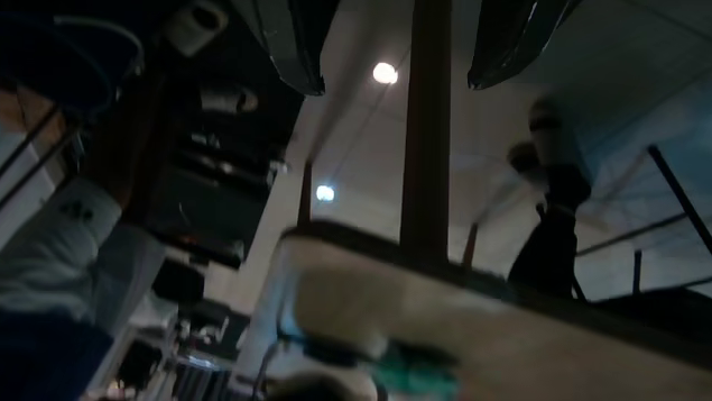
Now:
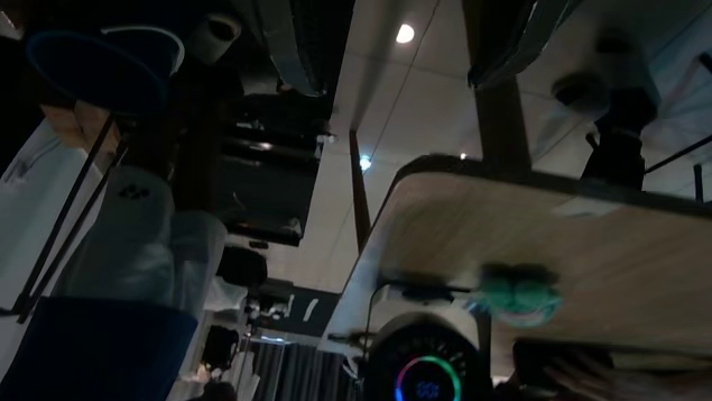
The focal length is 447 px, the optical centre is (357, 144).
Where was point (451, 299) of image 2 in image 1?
[353, 365]
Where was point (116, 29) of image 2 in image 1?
[71, 21]
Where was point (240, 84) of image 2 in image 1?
[199, 96]
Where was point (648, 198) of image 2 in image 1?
[541, 299]
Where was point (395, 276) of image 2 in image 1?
[295, 332]
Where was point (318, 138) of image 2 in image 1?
[272, 164]
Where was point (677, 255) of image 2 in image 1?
[571, 361]
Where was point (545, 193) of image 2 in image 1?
[435, 281]
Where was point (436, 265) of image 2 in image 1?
[334, 329]
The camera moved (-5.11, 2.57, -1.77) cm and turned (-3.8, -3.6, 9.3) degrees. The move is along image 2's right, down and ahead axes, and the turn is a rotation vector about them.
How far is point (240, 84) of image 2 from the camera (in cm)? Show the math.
Same point in image 1: (199, 96)
Lens distortion: small
Corrected for the turn = (199, 96) rotated by (3.8, 3.6, -9.3) degrees = (221, 91)
Parallax in x = 221 - 240 = -19 px
Pixels from centre = 221 - 357 = -136 px
Depth = (focal length · move right - pixels from centre · move ahead) / parallax = (447 · (-5.11) - (-136) · (-1.77)) / (-19) = (-2284.17 - 240.72) / (-19) = -2524.89 / (-19) = 132.9 cm
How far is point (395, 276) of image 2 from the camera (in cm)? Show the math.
Same point in image 1: (295, 332)
Lens distortion: small
Corrected for the turn = (295, 332) rotated by (3.8, 3.6, -9.3) degrees = (352, 302)
Parallax in x = 352 - 395 = -43 px
Pixels from centre = 352 - 357 = -5 px
Depth = (focal length · move right - pixels from centre · move ahead) / parallax = (447 · (-5.11) - (-5) · (-1.77)) / (-43) = (-2284.17 - 8.85) / (-43) = -2293.02 / (-43) = 53.3 cm
